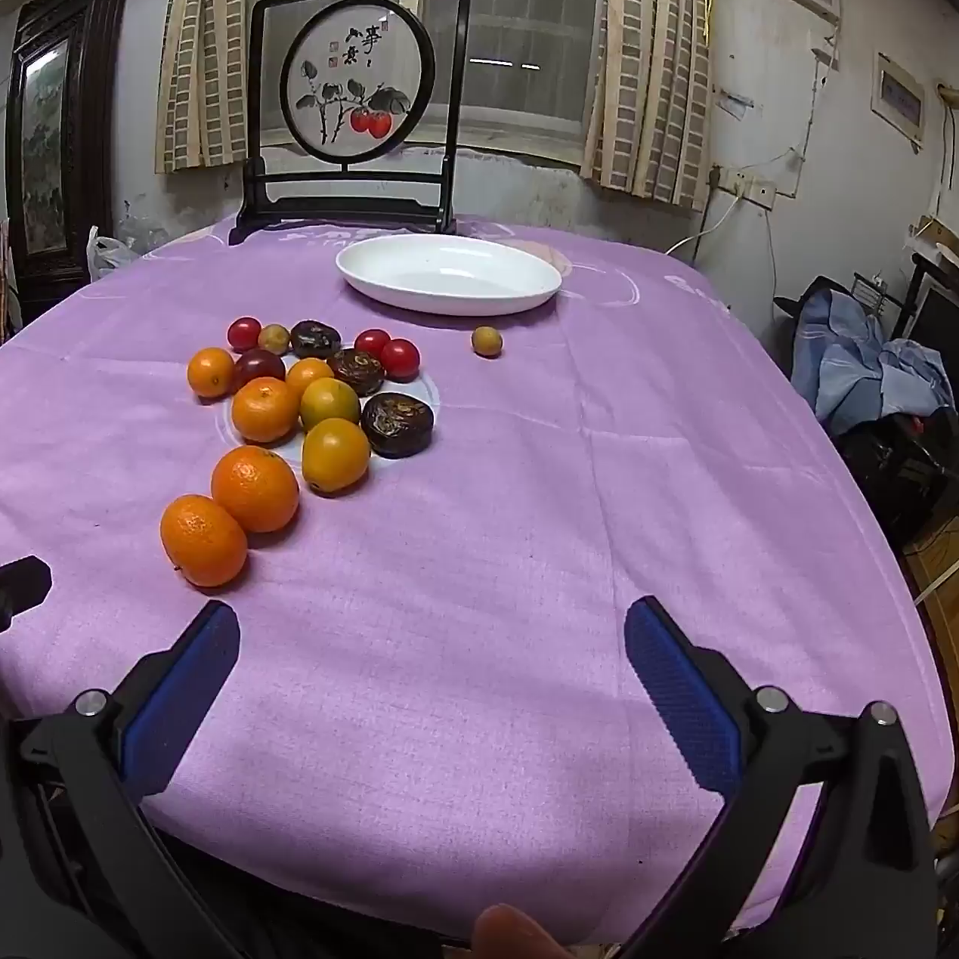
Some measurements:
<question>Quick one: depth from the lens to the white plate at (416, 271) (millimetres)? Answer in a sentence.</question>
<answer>The distance between the lens and the white plate at (416, 271) is 536 millimetres.</answer>
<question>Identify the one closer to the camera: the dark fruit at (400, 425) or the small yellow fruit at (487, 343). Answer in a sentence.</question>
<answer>For the dark fruit at (400, 425) versus the small yellow fruit at (487, 343), closer to the camera is the dark fruit.</answer>
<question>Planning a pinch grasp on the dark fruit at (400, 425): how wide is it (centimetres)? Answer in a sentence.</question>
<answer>The estimated width of the dark fruit at (400, 425) is 4.3 centimetres.</answer>
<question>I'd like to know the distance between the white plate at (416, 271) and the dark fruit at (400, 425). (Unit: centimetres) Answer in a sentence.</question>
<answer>The real-world distance between the white plate at (416, 271) and the dark fruit at (400, 425) is approximately 34.6 centimetres.</answer>
